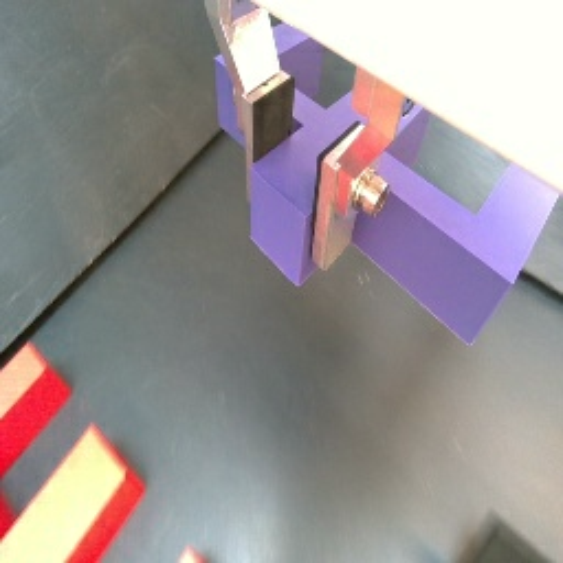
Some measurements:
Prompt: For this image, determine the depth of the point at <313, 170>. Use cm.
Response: 14.3 cm

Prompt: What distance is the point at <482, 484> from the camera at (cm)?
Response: 19.4 cm

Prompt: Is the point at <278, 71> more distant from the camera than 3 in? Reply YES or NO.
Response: YES

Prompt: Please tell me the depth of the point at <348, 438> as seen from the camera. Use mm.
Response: 207 mm

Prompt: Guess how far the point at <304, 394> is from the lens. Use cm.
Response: 21.9 cm

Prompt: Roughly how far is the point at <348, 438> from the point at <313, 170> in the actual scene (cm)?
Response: 12.6 cm

